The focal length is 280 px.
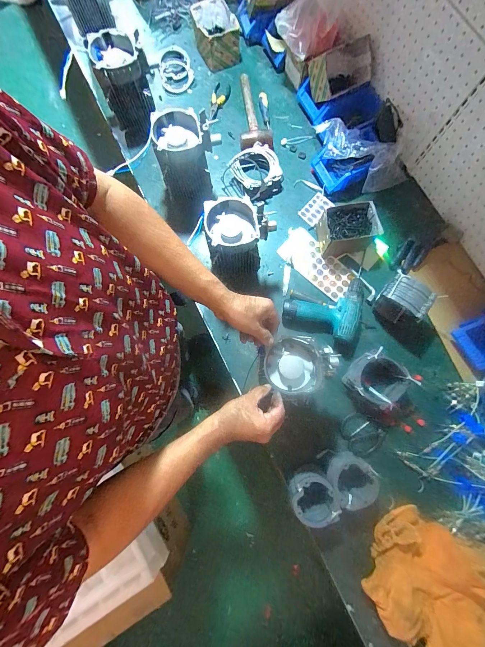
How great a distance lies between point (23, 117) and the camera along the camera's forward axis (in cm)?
25.9

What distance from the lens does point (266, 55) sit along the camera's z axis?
93.4 centimetres

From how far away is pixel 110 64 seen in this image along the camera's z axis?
0.719 meters

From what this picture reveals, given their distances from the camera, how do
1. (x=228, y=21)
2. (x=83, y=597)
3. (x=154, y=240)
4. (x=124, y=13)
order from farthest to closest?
1. (x=124, y=13)
2. (x=228, y=21)
3. (x=83, y=597)
4. (x=154, y=240)

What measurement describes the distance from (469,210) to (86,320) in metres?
0.959

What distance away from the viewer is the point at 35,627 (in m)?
0.258

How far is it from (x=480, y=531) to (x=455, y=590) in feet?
0.450

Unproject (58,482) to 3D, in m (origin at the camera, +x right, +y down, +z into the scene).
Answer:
(-0.142, 0.122, 0.215)

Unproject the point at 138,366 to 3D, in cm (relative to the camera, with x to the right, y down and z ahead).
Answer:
(-12.4, 5.1, 33.2)

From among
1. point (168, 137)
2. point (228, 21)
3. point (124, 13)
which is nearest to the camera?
point (168, 137)

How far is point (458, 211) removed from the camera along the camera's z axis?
782mm

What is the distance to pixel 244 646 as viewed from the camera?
120.3 cm

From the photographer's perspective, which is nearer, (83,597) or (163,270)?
(163,270)

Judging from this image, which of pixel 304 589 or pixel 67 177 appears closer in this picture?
pixel 67 177

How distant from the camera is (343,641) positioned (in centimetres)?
111.1

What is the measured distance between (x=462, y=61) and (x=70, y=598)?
114.7cm

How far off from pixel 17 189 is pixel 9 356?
0.126 m

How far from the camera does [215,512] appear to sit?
133.7 cm

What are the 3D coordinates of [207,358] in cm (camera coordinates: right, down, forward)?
(-17.7, 17.7, 139.3)

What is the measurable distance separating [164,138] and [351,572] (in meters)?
1.131

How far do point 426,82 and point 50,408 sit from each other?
3.456ft

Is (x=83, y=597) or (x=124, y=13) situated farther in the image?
(x=124, y=13)

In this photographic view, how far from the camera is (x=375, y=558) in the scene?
650 mm
